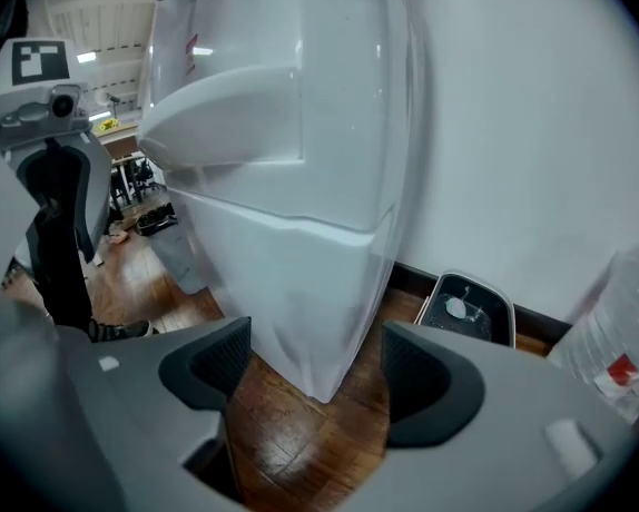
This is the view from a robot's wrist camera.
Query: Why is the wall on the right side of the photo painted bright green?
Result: The wall on the right is not bright green; it is white.
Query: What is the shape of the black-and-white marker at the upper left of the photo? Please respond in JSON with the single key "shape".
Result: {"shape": "square"}
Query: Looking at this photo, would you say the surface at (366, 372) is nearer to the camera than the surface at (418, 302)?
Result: yes
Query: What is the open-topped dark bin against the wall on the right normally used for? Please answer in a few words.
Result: Holding waste
